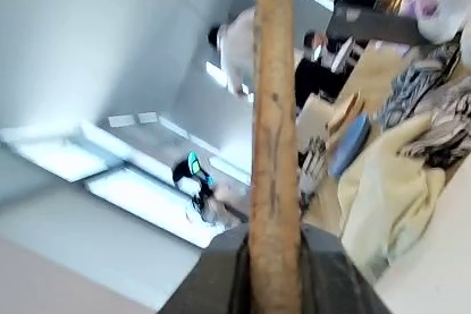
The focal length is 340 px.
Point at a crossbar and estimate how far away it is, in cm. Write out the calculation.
Pixel: (271, 71)
Opposite edges: (254, 148), (296, 148)
Size in the image = 296 − 254 = 42 px
Actual size ≈ 1.1 cm
Distance from the camera = focal length × actual size ÷ size in the image = 340 × 1.1 ÷ 42 = 8.9 cm
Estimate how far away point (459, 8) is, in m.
0.47
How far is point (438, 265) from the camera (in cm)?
33.5
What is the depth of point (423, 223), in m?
0.39
